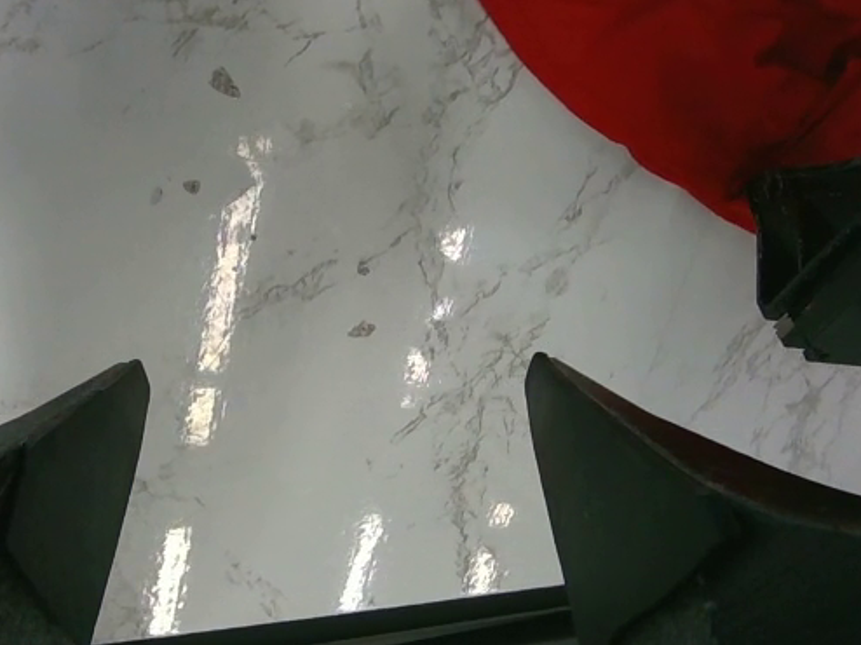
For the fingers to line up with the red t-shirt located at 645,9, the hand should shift 11.6 centimeters to the right.
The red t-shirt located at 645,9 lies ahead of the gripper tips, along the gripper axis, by 16.1 centimeters.
